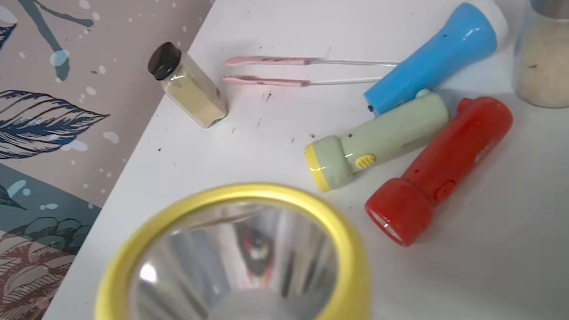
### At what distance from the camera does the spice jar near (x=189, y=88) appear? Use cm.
It's roughly 41.1 centimeters from the lens.

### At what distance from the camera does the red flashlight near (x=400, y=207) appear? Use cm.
It's roughly 24.5 centimeters from the lens.

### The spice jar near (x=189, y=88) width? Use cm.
Close to 5.0 centimeters.

